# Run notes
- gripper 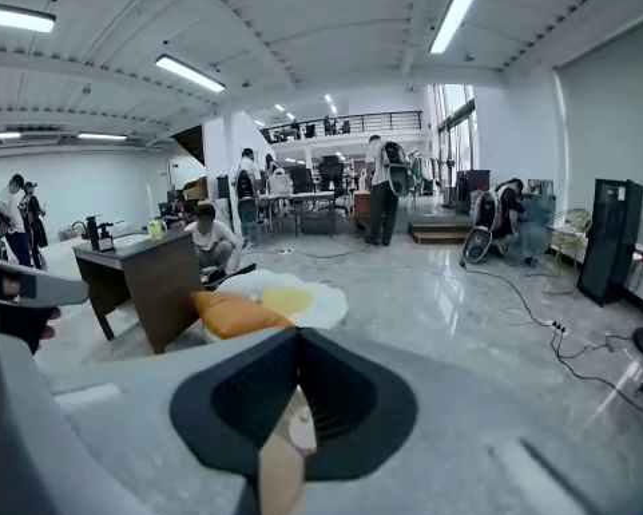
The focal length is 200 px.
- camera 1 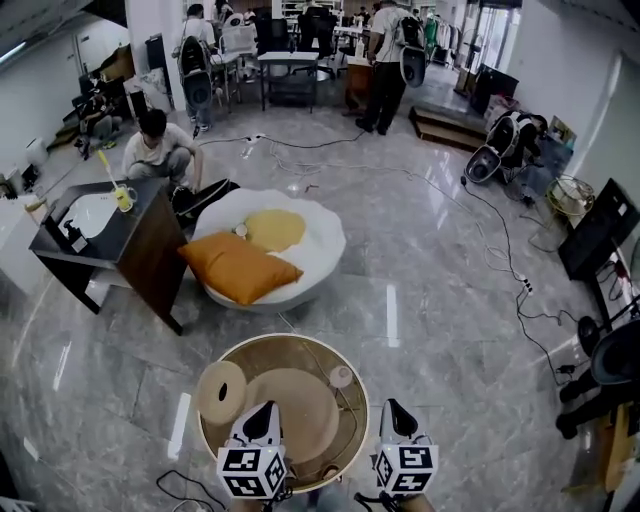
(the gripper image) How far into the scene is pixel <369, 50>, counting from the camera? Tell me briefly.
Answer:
Somewhere near 1.94 metres.
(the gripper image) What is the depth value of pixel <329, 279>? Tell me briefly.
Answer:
Estimated at 2.07 metres.
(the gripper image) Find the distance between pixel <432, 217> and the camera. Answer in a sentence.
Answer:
I'd say 3.37 metres.
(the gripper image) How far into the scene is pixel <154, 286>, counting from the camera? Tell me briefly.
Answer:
Roughly 0.81 metres.
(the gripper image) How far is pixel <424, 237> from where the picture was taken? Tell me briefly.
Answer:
Somewhere near 2.86 metres.
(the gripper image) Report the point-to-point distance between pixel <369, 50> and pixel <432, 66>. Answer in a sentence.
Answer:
It comes to 1.20 metres.
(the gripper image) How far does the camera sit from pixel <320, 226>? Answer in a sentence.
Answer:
That's 3.73 metres.
